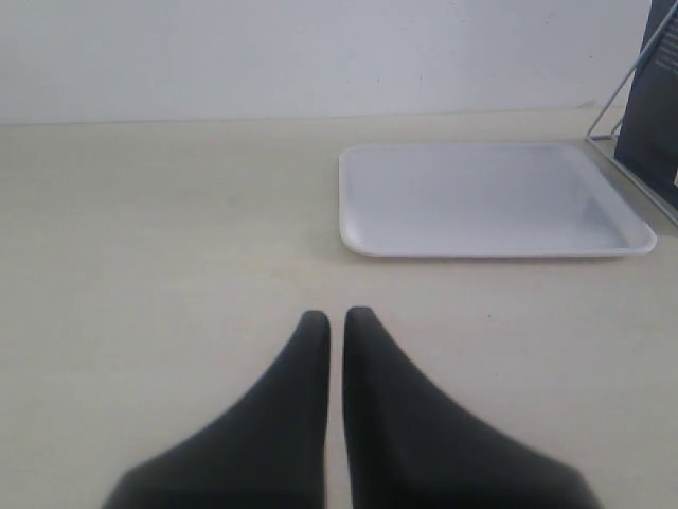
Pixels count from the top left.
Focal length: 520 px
When the spot at column 483, row 284 and the dark book cover at column 652, row 118 are compared by distance to the camera, the closer is the spot at column 483, row 284.
The camera is separated from the tray at column 482, row 203 by 500 millimetres.
From the viewpoint of this photo, the spot at column 665, row 400 is 320 millimetres away.
In the depth comparison of the spot at column 29, row 366 and the spot at column 547, row 117, the closer one is the spot at column 29, row 366.
